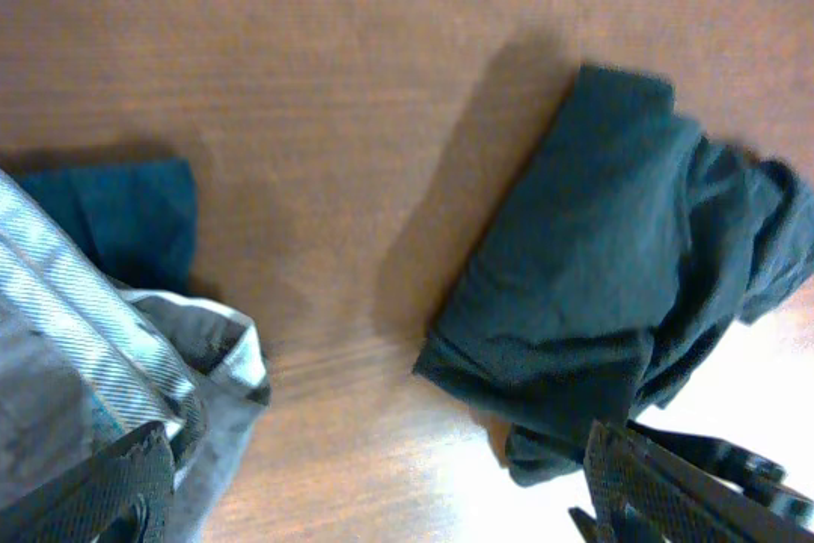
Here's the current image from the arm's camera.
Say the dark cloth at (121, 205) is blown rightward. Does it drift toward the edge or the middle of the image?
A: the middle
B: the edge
A
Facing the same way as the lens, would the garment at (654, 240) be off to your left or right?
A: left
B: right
B
